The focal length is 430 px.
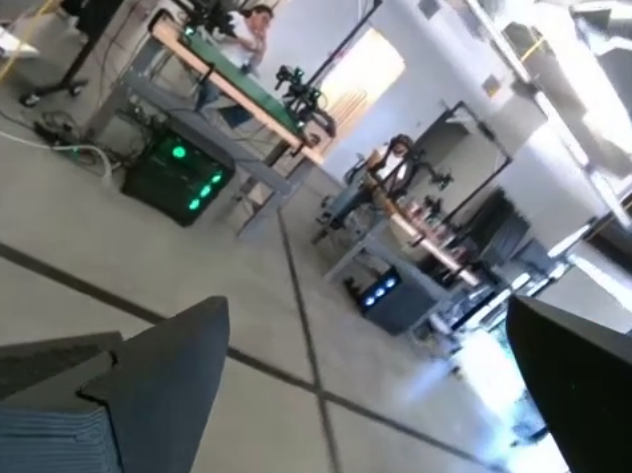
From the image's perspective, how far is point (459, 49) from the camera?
13.156ft

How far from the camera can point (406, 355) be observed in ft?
10.048

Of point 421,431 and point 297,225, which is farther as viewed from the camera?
point 297,225

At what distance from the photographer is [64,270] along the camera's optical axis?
5.426 feet

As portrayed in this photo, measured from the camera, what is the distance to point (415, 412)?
2568mm

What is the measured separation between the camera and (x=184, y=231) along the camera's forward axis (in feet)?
7.903

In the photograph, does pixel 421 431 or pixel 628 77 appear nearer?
pixel 421 431

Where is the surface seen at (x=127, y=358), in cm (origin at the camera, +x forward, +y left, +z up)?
(7.2, 3.2, -2.0)

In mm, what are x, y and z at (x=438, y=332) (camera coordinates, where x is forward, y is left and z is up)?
(3774, -1086, -855)

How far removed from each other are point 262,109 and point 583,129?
137.28 inches

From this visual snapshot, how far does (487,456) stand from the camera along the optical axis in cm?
272.8

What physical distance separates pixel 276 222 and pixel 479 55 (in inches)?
101.37

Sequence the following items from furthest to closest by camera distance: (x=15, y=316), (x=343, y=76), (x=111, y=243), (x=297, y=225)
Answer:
(x=297, y=225), (x=343, y=76), (x=111, y=243), (x=15, y=316)

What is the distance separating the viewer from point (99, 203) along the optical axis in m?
2.085

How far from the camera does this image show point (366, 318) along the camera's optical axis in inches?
125.65

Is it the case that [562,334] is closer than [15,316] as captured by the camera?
Yes

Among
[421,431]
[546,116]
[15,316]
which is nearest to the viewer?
[15,316]

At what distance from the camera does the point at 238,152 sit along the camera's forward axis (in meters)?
2.491

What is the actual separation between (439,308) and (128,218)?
2.416 metres

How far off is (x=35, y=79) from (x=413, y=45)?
10.026 ft

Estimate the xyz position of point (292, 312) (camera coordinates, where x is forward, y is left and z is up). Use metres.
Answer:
(2.528, 0.138, -0.448)

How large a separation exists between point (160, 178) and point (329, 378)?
1.389 metres

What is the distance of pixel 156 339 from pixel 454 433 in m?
3.016
